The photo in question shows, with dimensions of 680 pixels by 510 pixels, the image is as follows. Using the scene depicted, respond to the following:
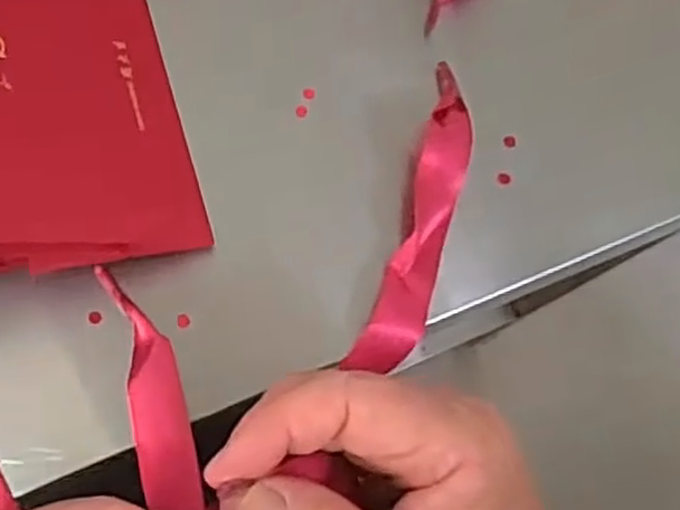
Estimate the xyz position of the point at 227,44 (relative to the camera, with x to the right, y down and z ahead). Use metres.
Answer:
(-0.057, -0.106, 0.393)

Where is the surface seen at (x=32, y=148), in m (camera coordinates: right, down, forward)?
(-0.108, -0.038, 0.262)

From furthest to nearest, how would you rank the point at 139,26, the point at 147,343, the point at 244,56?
the point at 244,56, the point at 139,26, the point at 147,343

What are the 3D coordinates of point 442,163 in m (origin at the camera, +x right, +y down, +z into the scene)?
(0.037, -0.035, 0.316)

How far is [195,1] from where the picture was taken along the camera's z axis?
1.259ft

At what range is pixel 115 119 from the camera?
288 millimetres

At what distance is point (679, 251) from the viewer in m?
1.406

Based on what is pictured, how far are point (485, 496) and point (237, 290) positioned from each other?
22.1 centimetres

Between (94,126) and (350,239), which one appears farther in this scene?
(350,239)

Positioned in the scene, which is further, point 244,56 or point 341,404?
point 244,56

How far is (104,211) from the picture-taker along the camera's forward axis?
27.8cm

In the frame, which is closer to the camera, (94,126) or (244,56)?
(94,126)

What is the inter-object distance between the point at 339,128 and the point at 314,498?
0.221 meters

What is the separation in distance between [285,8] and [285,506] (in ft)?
0.828

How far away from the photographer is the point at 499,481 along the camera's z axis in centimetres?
22.7

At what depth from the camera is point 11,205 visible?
25.2 centimetres

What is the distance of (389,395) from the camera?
0.222 m

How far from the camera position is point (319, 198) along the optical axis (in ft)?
1.333

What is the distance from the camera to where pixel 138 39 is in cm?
31.5

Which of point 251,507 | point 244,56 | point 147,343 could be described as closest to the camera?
point 251,507

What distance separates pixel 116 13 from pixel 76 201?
0.090 meters

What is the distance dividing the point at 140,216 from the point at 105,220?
1.4 centimetres

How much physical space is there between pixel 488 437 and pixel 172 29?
262mm
